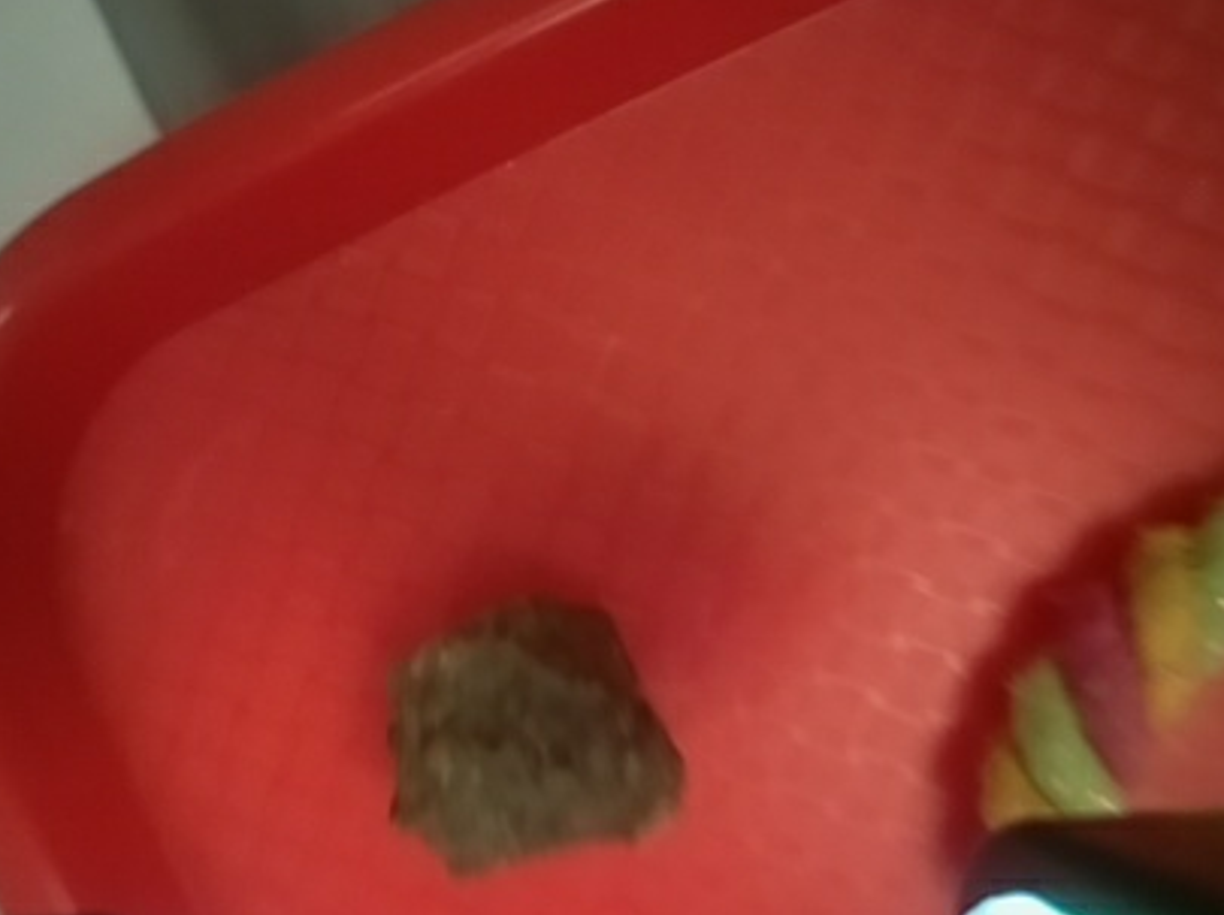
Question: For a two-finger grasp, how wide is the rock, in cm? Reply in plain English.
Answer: About 3.1 cm across.

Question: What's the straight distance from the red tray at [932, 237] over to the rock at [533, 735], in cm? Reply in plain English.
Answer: Best guess: 8.2 cm.

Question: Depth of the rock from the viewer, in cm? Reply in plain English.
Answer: 11.2 cm, roughly.

